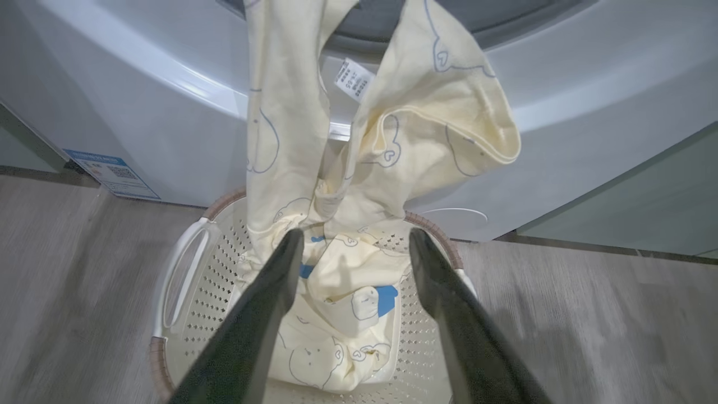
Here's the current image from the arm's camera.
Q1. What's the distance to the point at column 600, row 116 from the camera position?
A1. 20 centimeters

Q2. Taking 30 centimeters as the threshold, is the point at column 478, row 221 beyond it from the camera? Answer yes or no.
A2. yes

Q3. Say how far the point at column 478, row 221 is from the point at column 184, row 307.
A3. 38 centimeters

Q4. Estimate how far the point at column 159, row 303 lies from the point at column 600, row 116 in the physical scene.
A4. 40 centimeters

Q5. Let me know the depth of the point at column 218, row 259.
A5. 32 centimeters

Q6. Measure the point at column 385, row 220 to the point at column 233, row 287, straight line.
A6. 20 centimeters

